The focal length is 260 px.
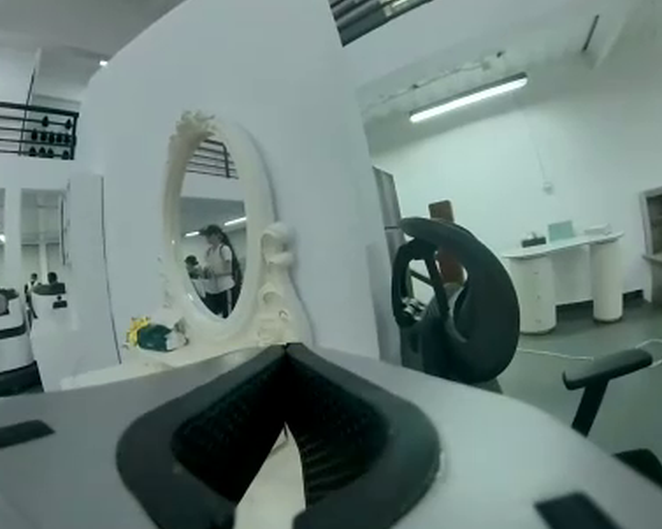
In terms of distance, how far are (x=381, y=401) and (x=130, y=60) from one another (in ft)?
7.112

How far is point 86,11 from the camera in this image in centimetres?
185.3

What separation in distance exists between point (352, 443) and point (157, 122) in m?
1.307

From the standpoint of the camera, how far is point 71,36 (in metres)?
1.991

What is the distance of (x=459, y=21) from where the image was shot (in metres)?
1.431

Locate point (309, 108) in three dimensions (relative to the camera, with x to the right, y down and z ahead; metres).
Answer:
(-0.038, -0.343, 0.519)

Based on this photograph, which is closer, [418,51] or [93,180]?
[93,180]

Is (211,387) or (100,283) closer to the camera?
(211,387)

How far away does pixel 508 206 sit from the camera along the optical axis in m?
2.531

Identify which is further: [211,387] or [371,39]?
[371,39]

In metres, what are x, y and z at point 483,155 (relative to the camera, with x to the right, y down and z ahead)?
(1.669, -1.089, 2.549)

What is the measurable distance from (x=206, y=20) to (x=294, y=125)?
706 millimetres

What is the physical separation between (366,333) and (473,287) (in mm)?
307

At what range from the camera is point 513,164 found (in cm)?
243.6

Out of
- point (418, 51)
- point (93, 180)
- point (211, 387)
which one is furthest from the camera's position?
point (418, 51)

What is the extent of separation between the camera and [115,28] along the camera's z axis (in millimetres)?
2432

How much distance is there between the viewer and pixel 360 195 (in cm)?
50.1

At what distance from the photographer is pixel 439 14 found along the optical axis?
146.7 centimetres

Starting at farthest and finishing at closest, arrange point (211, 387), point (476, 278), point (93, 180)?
point (93, 180) > point (476, 278) > point (211, 387)

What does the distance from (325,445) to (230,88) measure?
839 millimetres

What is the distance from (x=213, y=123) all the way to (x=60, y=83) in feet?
16.666

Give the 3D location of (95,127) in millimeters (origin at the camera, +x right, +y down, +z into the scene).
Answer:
(-2165, -1207, 1648)

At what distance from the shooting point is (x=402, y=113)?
280.7 centimetres
